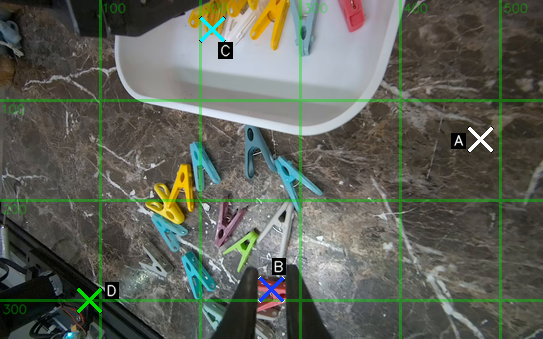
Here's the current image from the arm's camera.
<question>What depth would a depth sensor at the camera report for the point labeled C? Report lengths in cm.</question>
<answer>Roughly 21.5cm.</answer>
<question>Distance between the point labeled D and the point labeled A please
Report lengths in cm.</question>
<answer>Roughly 55.6cm.</answer>
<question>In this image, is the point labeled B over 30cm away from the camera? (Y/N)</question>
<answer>N.</answer>
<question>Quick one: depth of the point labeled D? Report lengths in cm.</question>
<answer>Roughly 32.2cm.</answer>
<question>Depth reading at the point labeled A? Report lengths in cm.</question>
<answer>Roughly 15.2cm.</answer>
